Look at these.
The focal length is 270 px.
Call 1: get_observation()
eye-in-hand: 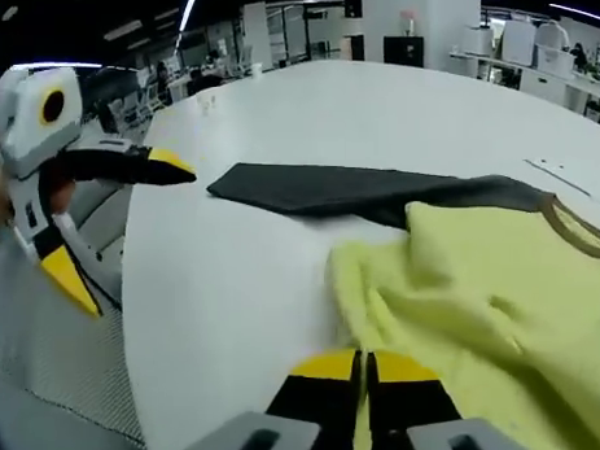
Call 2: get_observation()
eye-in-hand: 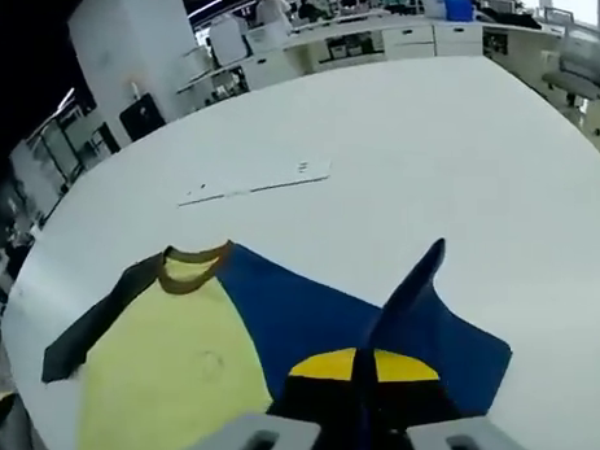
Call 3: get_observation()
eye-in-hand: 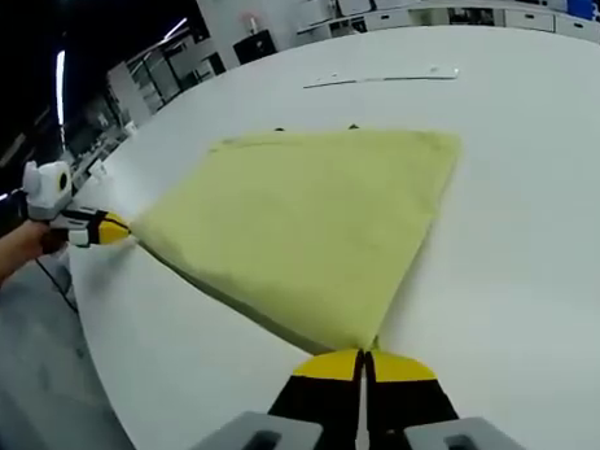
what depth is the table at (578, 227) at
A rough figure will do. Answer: 11 cm
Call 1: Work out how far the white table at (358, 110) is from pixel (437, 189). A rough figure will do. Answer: 37 cm
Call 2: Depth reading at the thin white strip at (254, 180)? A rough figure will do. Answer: 44 cm
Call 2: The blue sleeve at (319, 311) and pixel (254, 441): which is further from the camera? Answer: The blue sleeve at (319, 311)
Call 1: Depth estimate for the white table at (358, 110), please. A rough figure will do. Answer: 57 cm
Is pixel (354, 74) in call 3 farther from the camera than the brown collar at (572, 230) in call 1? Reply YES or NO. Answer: YES
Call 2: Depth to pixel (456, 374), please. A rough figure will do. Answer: 15 cm
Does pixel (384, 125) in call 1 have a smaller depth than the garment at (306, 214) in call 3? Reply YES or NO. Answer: NO
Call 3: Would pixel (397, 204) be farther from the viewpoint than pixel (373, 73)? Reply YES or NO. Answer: NO
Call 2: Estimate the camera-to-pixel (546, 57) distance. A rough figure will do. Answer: 114 cm
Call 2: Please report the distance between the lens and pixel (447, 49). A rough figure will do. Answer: 153 cm
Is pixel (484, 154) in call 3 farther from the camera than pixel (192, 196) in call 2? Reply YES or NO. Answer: NO
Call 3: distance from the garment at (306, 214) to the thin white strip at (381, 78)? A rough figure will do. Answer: 33 cm
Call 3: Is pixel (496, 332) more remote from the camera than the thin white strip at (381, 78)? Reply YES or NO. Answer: NO
